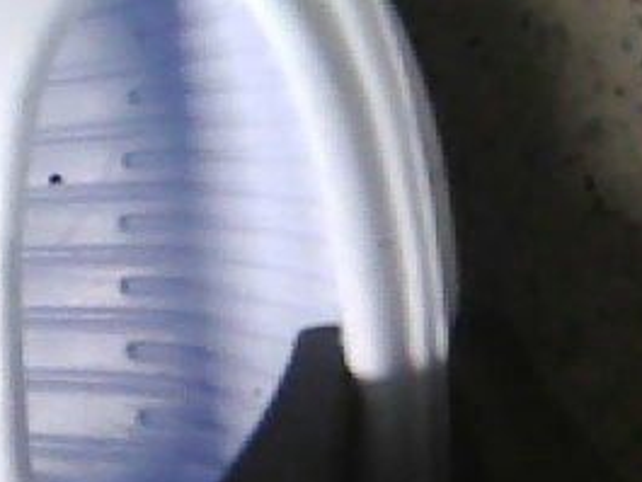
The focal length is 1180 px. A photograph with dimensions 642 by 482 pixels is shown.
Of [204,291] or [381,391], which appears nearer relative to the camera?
[381,391]

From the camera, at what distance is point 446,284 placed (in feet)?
0.369

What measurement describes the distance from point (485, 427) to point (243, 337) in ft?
0.192

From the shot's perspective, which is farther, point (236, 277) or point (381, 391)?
point (236, 277)

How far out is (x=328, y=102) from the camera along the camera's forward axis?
0.113m

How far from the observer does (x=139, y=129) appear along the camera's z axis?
6.02 inches

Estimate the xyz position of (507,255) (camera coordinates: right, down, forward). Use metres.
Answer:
(0.022, 0.002, 0.142)

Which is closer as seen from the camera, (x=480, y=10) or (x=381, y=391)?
(x=381, y=391)

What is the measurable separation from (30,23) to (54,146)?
0.098 feet

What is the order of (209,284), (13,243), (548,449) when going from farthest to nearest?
(209,284)
(13,243)
(548,449)

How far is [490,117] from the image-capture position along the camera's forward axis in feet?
0.464

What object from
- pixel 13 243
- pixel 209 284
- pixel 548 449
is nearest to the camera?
pixel 548 449

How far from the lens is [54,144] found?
15.9cm

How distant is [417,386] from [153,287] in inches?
2.44

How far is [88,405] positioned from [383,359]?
0.066 meters

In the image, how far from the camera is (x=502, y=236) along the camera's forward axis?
0.142m

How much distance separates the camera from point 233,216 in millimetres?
146

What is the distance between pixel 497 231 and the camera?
0.142 meters

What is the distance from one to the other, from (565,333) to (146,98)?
0.059 meters

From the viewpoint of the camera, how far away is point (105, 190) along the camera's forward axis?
157 millimetres

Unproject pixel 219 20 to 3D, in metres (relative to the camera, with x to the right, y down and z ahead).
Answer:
(-0.012, -0.026, 0.141)

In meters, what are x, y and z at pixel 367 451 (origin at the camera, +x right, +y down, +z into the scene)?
(0.004, 0.015, 0.091)

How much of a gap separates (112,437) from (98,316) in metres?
0.015
